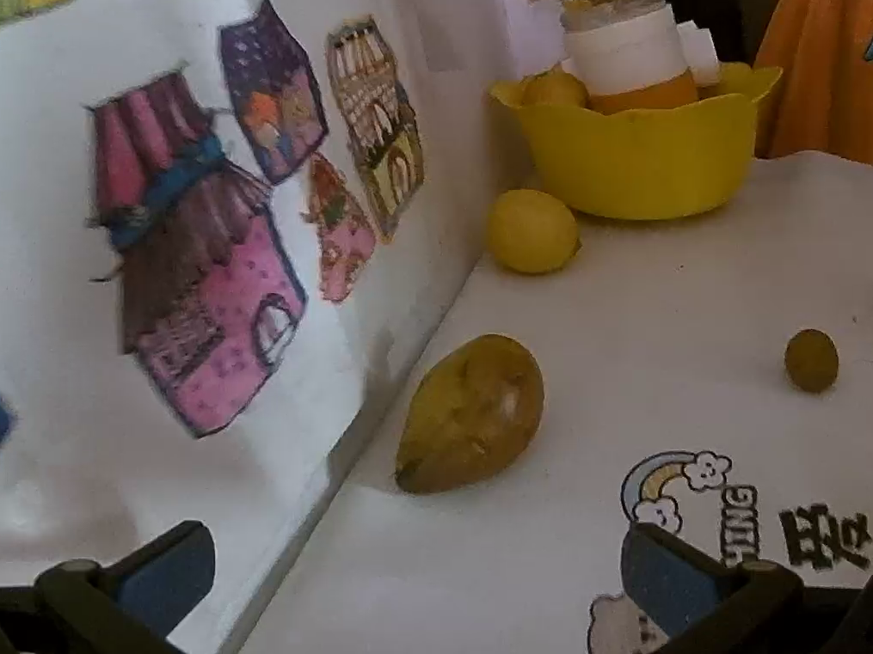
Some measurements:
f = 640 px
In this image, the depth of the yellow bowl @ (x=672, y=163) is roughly 37.7 cm.
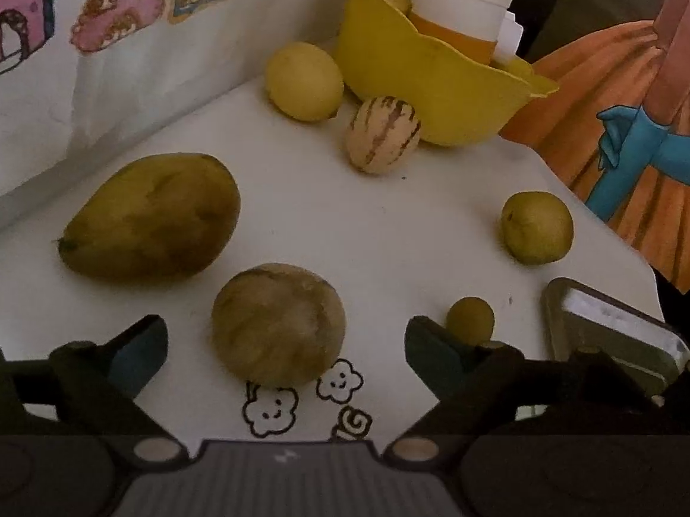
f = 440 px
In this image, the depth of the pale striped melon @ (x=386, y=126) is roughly 27.5 cm.
